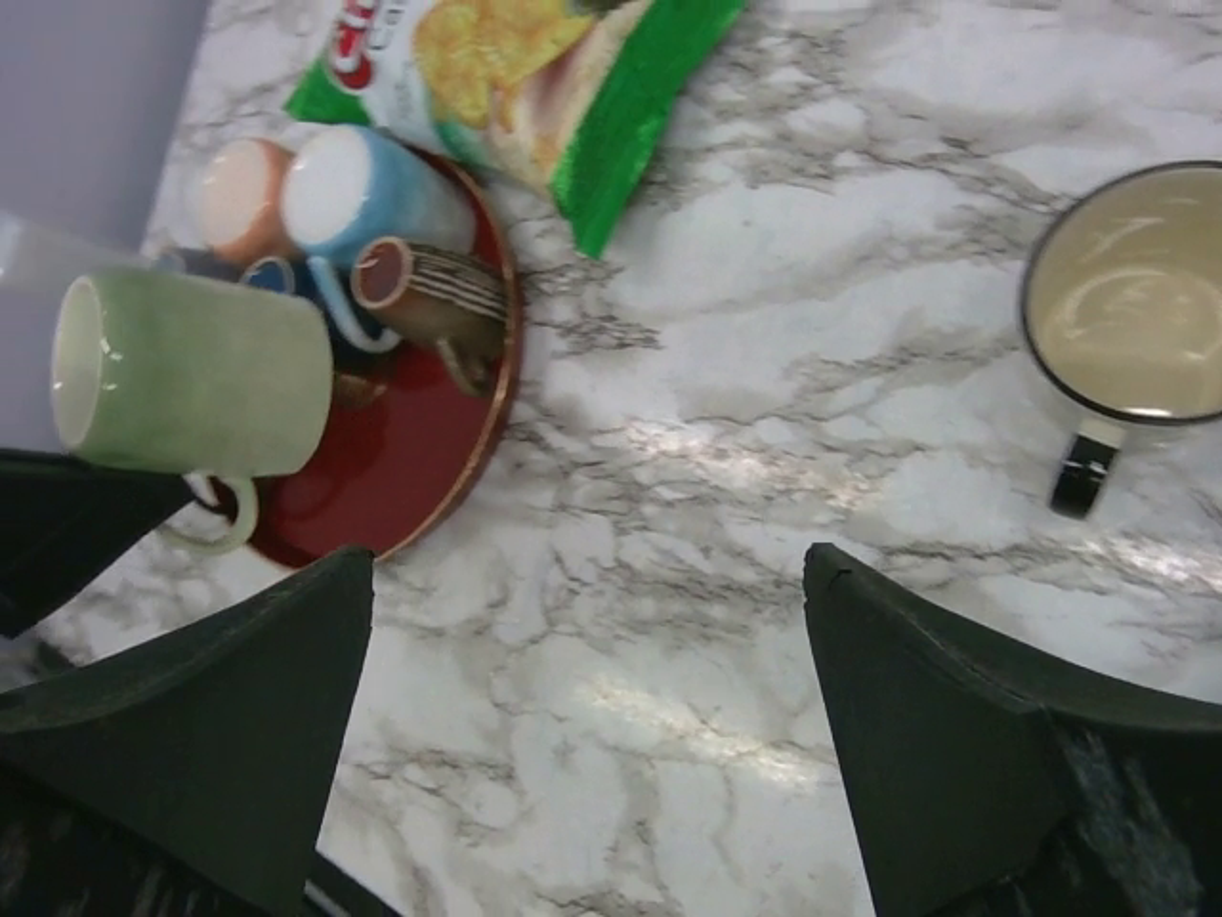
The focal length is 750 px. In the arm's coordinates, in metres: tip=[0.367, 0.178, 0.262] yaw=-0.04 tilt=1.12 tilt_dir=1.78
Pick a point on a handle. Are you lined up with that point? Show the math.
Handle: pixel (333, 291)
Going straight down, the gripper lands at: (835, 586)
Offset right in the image: about -0.270 m
Offset up in the image: about 0.179 m
Image right, in the arm's axes = (cos(yaw), sin(yaw)) = (cos(-0.04), sin(-0.04)) = (0.999, -0.040)
Image up, in the arm's axes = (-sin(yaw), cos(yaw)) = (0.040, 0.999)
Move = offset right * image right + offset up * image up = -0.270 * (0.999, -0.040) + 0.179 * (0.040, 0.999) = (-0.263, 0.190) m
Target = tip + move = (0.367, 0.178) + (-0.263, 0.190) = (0.104, 0.368) m
Length of the move = sqrt((-0.263)^2 + 0.190^2) = 0.324 m
Lined up (within 0.02 m)? 0.324 >= 0.02, so no
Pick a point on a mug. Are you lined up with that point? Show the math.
Mug: pixel (180, 373)
Going straight down, the gripper lands at: (835, 586)
Offset right in the image: about -0.207 m
Offset up in the image: about 0.083 m
Image right, in the arm's axes = (cos(yaw), sin(yaw)) = (cos(-0.04), sin(-0.04)) = (0.999, -0.040)
Image up, in the arm's axes = (-sin(yaw), cos(yaw)) = (0.040, 0.999)
Move = offset right * image right + offset up * image up = -0.207 * (0.999, -0.040) + 0.083 * (0.040, 0.999) = (-0.203, 0.091) m
Target = tip + move = (0.367, 0.178) + (-0.203, 0.091) = (0.164, 0.269) m
Length of the move = sqrt((-0.203)^2 + 0.091^2) = 0.222 m
Lined up (within 0.02 m)? 0.222 >= 0.02, so no
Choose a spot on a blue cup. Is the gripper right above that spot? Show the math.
Blue cup: pixel (354, 190)
Going straight down, the gripper lands at: (835, 586)
Offset right in the image: about -0.234 m
Offset up in the image: about 0.225 m
Image right, in the arm's axes = (cos(yaw), sin(yaw)) = (cos(-0.04), sin(-0.04)) = (0.999, -0.040)
Image up, in the arm's axes = (-sin(yaw), cos(yaw)) = (0.040, 0.999)
Move = offset right * image right + offset up * image up = -0.234 * (0.999, -0.040) + 0.225 * (0.040, 0.999) = (-0.225, 0.234) m
Target = tip + move = (0.367, 0.178) + (-0.225, 0.234) = (0.142, 0.412) m
Length of the move = sqrt((-0.225)^2 + 0.234^2) = 0.325 m
Lined up (within 0.02 m)? 0.325 >= 0.02, so no
